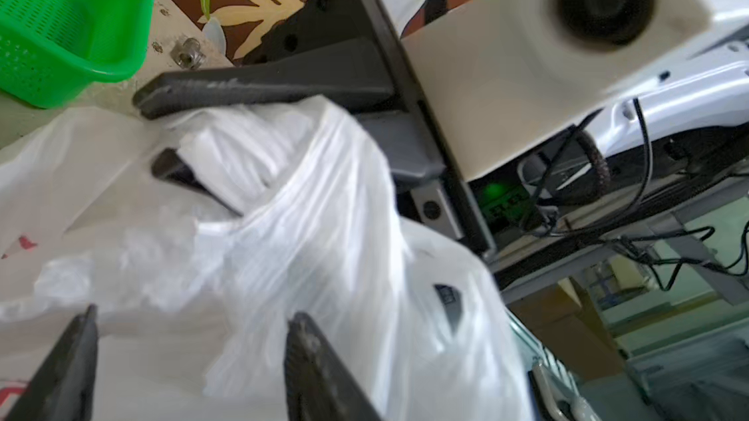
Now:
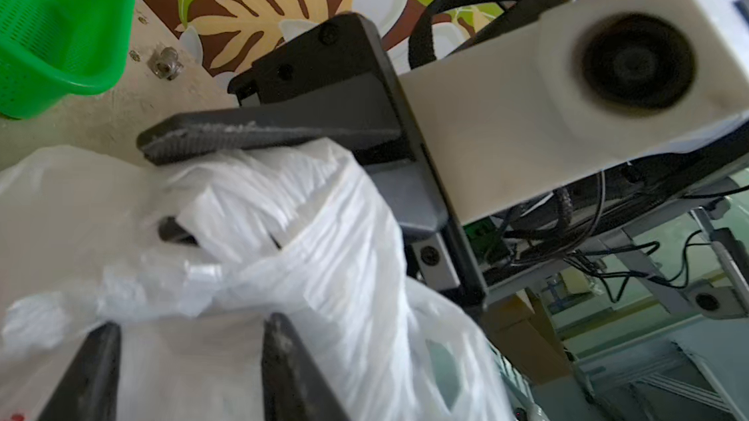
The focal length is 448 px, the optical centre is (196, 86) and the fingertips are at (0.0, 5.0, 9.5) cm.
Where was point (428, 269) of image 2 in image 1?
[430, 222]
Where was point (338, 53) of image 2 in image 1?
[335, 18]
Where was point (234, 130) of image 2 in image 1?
[216, 86]
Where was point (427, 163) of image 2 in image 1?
[424, 118]
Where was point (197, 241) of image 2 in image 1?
[197, 179]
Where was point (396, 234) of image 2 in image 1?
[384, 171]
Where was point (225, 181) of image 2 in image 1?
[221, 124]
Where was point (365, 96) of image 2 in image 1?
[357, 56]
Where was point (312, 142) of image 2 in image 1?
[306, 100]
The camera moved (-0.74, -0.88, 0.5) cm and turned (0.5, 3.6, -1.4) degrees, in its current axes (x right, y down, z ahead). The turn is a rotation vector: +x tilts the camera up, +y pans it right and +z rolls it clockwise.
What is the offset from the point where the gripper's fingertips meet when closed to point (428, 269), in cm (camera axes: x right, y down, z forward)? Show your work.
Match in image 1: (430, 222)
Lens distortion: small, but non-square pixels can throw off triangulation
Depth by eye ≈ 14.4 cm
Right of the camera ≈ 7.4 cm
Down from the camera ≈ 5.5 cm
Offset = (right, down, depth) - fingertips = (7.4, 5.5, 14.4) - (0.0, 5.0, 9.5) = (7.4, 0.5, 4.9) cm
Would the fingertips close on that exact spot? no
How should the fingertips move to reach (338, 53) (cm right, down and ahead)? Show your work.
Match in image 1: (335, 18)
Lens distortion: small, but non-square pixels can throw off triangulation
Depth by eye ≈ 15.5 cm
Right of the camera = (x - centre x) · depth / focal length = (338 - 196) · 15.5 / 448 = 4.9 cm
Down from the camera = (y - centre y) · depth / focal length = (53 - 86) · 15.5 / 448 = -1.1 cm
Offset = (right, down, depth) - fingertips = (4.9, -1.1, 15.5) - (0.0, 5.0, 9.5) = (4.9, -6.1, 6.0) cm
Would the fingertips close on that exact spot? no
